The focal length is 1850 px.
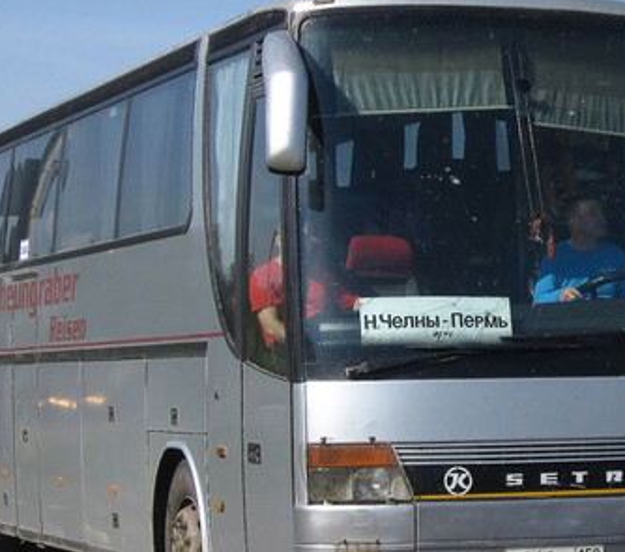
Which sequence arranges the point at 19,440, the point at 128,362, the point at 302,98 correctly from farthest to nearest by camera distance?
1. the point at 19,440
2. the point at 128,362
3. the point at 302,98

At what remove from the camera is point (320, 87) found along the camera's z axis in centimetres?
900

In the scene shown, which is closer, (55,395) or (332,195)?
(332,195)

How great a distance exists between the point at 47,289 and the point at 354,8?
16.9 ft

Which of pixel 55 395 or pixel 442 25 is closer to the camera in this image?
pixel 442 25

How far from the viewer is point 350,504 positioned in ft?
28.3

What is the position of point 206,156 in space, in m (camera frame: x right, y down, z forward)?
(-0.59, -0.67, 10.39)

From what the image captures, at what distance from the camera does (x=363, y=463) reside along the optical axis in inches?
340

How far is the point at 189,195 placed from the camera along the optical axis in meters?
10.6

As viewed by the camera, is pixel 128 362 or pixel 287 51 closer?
pixel 287 51

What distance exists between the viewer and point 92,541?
41.4ft

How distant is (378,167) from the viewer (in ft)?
29.2

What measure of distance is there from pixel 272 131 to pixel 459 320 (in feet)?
4.17

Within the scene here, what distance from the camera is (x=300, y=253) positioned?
8.83 metres

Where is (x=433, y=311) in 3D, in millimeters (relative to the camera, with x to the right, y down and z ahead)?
(567, 167, 8686)

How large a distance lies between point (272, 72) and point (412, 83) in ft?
2.76

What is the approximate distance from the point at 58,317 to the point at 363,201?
4.96 metres

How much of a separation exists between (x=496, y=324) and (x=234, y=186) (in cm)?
182

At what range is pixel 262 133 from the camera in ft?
31.2

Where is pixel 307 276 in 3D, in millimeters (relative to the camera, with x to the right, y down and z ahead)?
(-22, 0, 8779)

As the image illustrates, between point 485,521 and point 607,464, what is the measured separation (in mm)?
681

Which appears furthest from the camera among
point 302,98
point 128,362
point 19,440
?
point 19,440

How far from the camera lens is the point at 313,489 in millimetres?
8712
